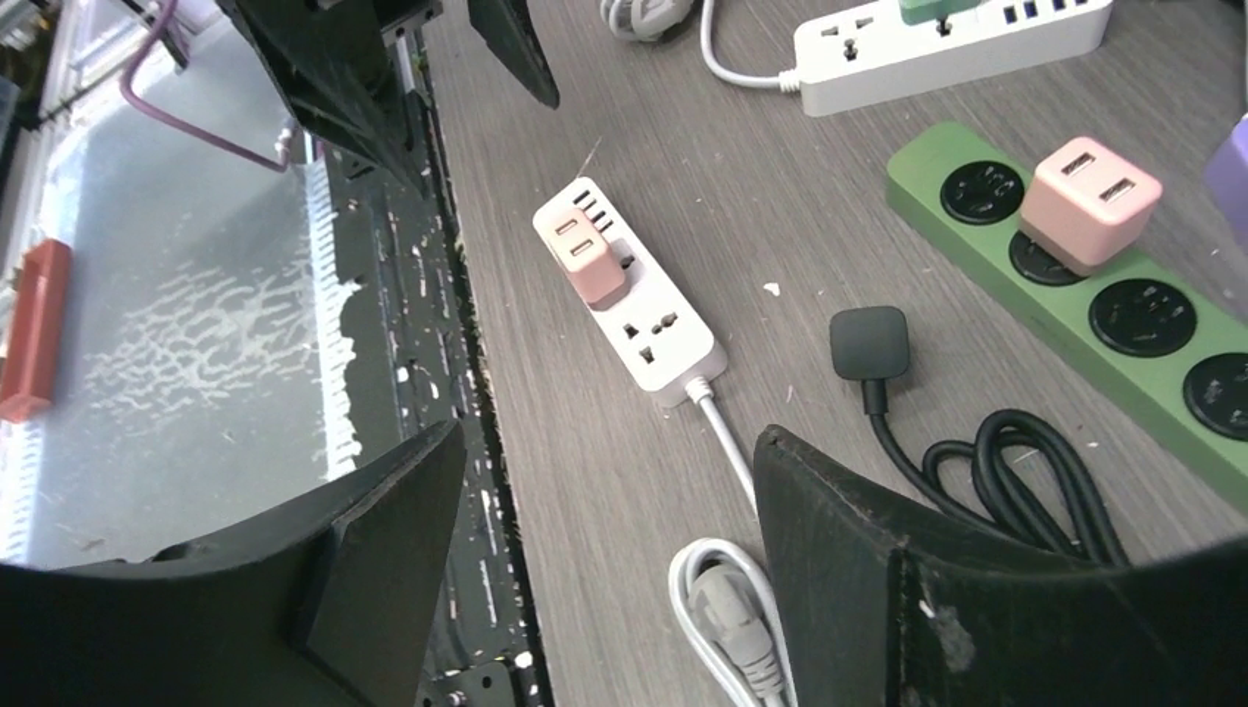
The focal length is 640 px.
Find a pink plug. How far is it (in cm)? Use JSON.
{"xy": [579, 246], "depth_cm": 33.7}
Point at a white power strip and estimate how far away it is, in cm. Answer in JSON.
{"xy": [873, 59], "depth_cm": 36.0}
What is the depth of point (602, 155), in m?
0.455
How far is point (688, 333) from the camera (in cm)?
34.7
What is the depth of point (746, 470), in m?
0.332
